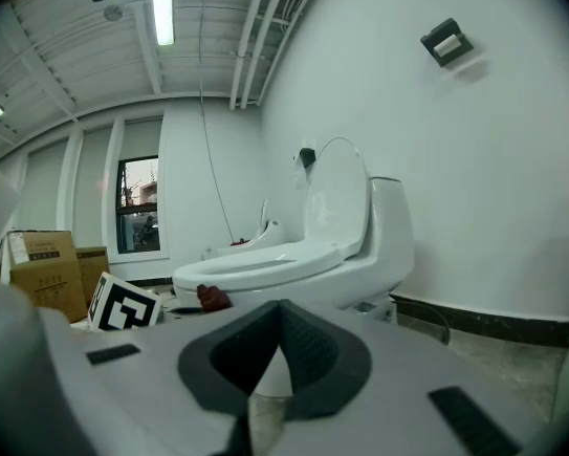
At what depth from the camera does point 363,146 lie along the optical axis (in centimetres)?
77.4

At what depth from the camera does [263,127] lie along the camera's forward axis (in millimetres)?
2190

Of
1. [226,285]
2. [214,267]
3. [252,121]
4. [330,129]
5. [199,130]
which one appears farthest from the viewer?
[252,121]

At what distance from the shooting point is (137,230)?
1735mm

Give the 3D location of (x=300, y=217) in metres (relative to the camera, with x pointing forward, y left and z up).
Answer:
(1.553, -0.156, 0.103)

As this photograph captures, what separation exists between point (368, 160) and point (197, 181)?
2.031 m

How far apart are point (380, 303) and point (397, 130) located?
783mm

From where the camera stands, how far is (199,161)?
1.945 m

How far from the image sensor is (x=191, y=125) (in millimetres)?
1906

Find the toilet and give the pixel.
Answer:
(282, 264)

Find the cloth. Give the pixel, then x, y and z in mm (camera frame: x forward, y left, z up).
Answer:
[213, 298], at (242, 119, -120)

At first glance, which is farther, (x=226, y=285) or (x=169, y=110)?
(x=169, y=110)

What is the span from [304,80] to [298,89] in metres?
0.126

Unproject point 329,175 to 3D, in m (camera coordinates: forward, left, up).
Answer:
(0.598, -0.180, 0.206)

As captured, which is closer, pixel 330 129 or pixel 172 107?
pixel 330 129

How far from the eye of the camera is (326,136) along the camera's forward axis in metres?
1.028

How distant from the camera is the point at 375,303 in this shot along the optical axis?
0.585 ft

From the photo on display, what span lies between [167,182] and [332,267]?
2322 mm

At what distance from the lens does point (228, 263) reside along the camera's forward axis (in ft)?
1.688
